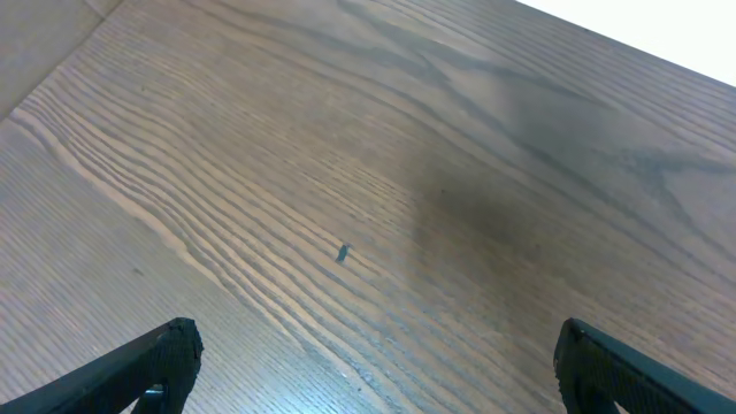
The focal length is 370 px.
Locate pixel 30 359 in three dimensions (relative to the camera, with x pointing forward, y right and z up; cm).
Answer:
(28.6, -26.3, -11.7)

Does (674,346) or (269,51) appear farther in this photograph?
(269,51)

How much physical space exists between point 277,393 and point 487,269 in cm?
17.3

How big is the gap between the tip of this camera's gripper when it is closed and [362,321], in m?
0.18

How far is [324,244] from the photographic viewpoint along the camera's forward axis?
11.49 inches

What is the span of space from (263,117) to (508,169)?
21.5 centimetres

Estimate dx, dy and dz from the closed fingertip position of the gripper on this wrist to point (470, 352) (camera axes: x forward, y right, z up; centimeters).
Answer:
(16.1, 7.0, -6.5)

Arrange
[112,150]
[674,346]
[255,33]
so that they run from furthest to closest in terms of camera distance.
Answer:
[255,33]
[112,150]
[674,346]

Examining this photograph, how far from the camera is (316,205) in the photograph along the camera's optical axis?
303 millimetres

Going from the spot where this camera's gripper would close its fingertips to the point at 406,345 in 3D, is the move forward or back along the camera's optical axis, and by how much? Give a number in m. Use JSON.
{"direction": "forward", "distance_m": 0.166}

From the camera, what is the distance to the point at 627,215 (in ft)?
0.90

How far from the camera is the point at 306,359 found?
0.872 feet

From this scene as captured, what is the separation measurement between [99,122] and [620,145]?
0.46 metres

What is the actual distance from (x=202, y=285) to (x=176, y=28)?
0.27 metres

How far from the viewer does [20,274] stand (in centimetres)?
31.1

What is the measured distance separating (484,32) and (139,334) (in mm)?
385

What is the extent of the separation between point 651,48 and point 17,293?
0.56 meters

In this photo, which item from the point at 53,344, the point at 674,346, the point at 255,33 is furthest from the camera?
the point at 255,33

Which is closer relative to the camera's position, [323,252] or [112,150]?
[323,252]

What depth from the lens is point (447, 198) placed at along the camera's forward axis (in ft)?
0.96

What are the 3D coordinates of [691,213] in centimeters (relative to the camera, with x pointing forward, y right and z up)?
(27.0, 23.4, -0.4)

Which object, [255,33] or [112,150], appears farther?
[255,33]

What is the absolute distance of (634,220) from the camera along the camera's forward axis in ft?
0.89

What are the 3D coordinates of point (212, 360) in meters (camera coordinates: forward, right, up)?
(0.272, -0.116, -0.112)

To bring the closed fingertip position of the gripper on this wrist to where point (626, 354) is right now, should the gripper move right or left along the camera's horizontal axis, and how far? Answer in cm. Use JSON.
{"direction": "right", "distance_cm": 5.1}

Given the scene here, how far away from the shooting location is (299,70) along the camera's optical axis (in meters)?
0.35

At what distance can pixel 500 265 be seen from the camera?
273 millimetres
